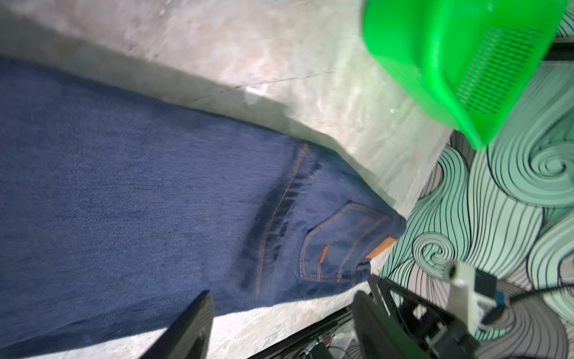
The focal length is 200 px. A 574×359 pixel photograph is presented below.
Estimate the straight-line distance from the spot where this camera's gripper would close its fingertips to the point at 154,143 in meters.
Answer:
0.12

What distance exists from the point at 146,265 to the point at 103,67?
143 millimetres

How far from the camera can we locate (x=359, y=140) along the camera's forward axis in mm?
301

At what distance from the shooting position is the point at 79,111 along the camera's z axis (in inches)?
4.38

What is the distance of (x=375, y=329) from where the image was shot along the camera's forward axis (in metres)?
0.08

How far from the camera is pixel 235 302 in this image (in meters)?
0.25

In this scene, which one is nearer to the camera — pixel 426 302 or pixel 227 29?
pixel 227 29

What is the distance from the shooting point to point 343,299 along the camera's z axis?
20.55 inches

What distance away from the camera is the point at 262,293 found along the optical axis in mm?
273

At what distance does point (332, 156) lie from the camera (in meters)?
0.24

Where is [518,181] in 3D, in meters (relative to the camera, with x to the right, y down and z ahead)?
(0.561, -0.008, 0.477)

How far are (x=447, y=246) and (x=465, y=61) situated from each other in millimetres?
443

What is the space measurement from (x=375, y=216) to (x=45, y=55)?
1.281 feet

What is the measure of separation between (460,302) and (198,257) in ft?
1.07

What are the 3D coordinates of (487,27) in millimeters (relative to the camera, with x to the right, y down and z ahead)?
(371, -267, 365)

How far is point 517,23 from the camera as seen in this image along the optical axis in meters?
0.34

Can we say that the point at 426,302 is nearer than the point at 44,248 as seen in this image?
No

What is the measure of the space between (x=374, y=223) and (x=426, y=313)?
0.14m

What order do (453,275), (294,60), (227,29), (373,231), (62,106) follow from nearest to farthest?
(62,106) < (227,29) < (294,60) < (453,275) < (373,231)

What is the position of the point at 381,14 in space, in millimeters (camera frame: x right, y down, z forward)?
(96, -154, 194)

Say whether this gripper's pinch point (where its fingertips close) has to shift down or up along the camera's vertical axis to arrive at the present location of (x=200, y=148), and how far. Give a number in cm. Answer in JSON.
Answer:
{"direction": "up", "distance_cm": 7.6}

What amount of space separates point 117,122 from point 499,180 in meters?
0.75

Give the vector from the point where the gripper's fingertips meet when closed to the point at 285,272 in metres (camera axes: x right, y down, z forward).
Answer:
(0.005, 0.067, 0.198)

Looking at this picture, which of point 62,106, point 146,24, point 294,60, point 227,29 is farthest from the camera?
point 294,60

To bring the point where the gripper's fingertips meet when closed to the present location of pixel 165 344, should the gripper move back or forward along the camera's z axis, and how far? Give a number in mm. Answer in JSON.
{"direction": "back", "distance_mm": 31}

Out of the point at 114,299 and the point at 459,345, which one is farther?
the point at 459,345

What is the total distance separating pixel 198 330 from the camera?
0.08 meters
